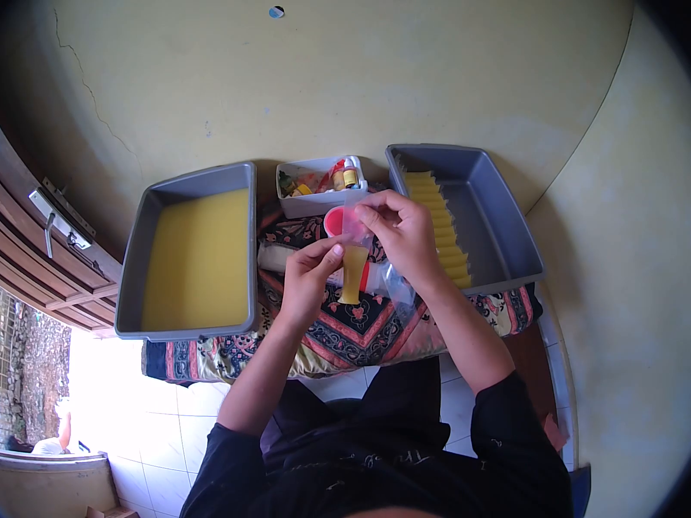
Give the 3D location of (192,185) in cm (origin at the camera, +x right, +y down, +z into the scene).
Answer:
(-35.8, -17.8, 53.5)

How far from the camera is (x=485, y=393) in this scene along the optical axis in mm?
326

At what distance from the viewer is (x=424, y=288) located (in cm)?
29.6

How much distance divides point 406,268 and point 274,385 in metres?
0.246

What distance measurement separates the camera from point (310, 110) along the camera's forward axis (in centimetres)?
48.4

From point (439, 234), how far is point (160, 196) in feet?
2.254

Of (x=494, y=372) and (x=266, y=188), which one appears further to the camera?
(x=266, y=188)

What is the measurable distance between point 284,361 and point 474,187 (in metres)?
0.670

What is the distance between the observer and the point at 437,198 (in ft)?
1.993

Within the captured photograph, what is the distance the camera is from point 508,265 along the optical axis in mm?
583

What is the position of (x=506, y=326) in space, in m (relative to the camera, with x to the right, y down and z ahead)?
(0.385, 0.154, 0.532)

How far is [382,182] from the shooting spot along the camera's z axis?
689mm

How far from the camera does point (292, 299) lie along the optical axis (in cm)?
32.3

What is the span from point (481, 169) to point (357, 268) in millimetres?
528

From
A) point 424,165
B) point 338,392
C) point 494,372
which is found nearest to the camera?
point 494,372

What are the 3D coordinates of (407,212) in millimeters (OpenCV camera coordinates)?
(69, -51, 283)

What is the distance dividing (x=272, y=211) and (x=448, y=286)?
467 millimetres

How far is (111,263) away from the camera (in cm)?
58.0

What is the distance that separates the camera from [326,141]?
565mm

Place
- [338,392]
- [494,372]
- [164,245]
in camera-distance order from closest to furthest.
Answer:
[494,372] → [164,245] → [338,392]

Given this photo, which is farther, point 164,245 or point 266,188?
point 266,188

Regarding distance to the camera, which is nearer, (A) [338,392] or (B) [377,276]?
(B) [377,276]

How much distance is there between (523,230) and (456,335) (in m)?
0.398
